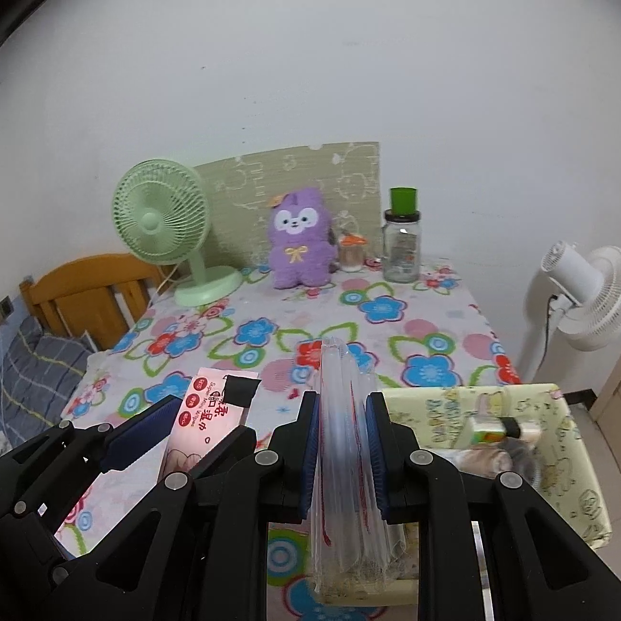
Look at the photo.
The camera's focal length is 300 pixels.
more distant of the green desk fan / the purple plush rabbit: the purple plush rabbit
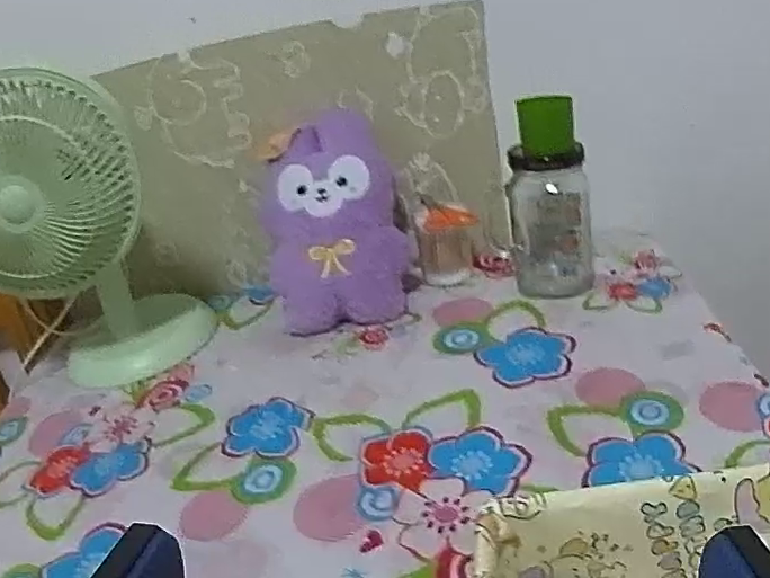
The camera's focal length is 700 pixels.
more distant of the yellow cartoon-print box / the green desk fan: the green desk fan
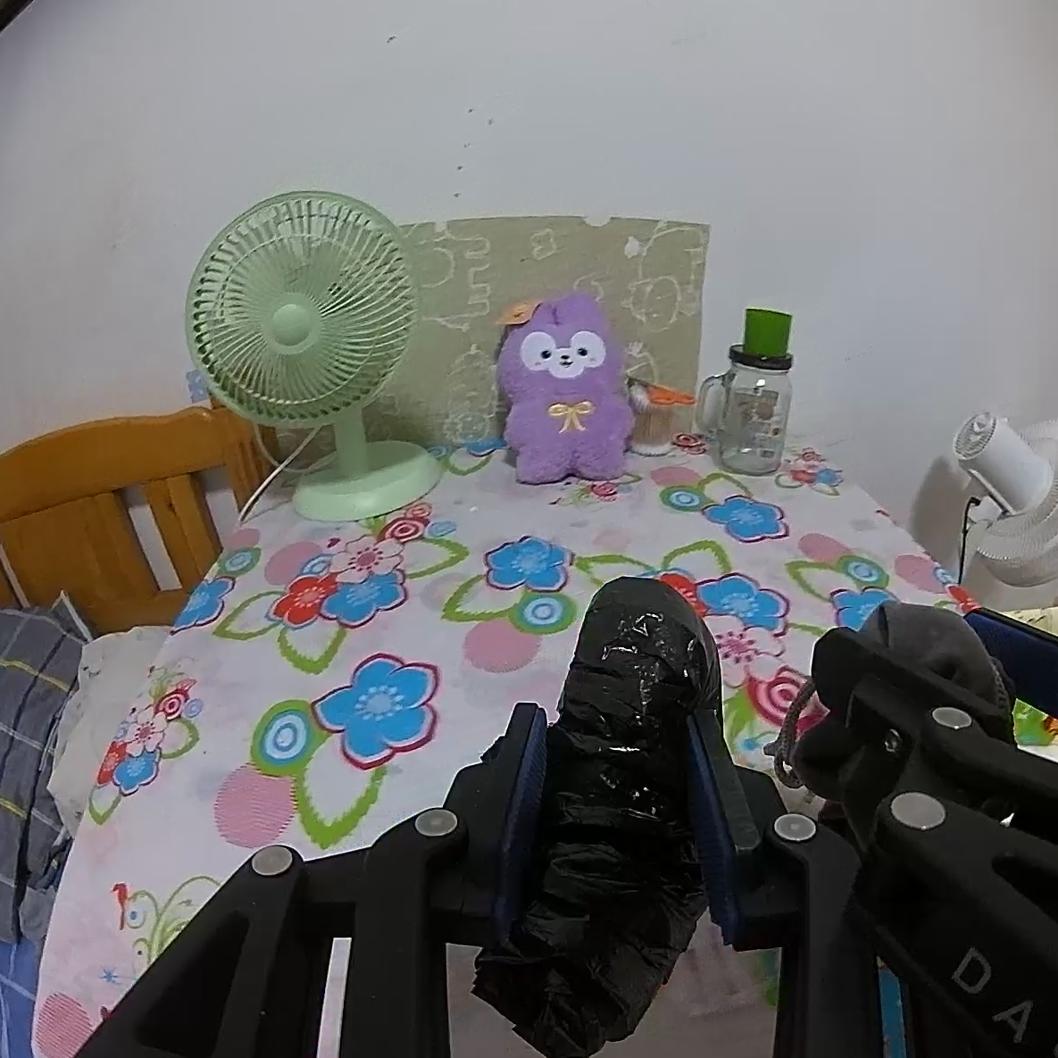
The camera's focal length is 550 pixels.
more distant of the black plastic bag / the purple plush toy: the purple plush toy
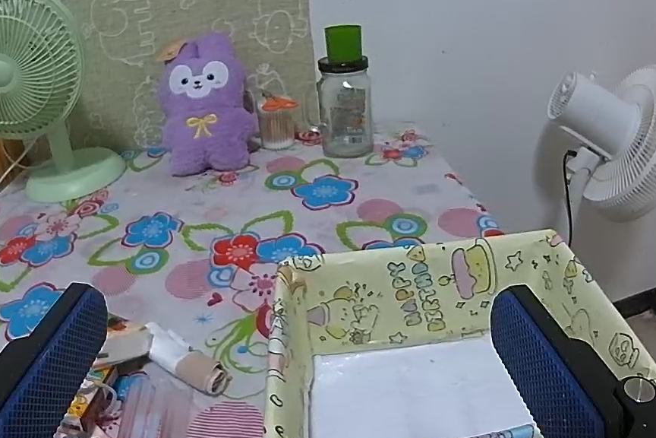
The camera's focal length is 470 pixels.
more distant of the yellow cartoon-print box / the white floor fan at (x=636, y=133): the white floor fan
